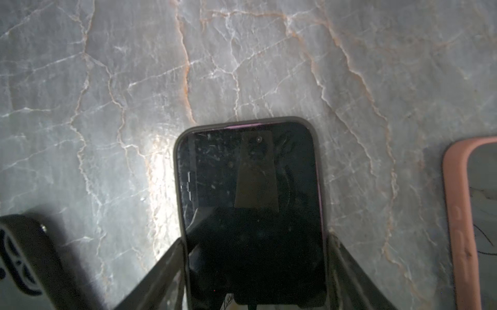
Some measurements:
[request] Distance, please: fingertips to the phone case @ column 463, row 244. Roughly is fine.
[reply] roughly 109 millimeters
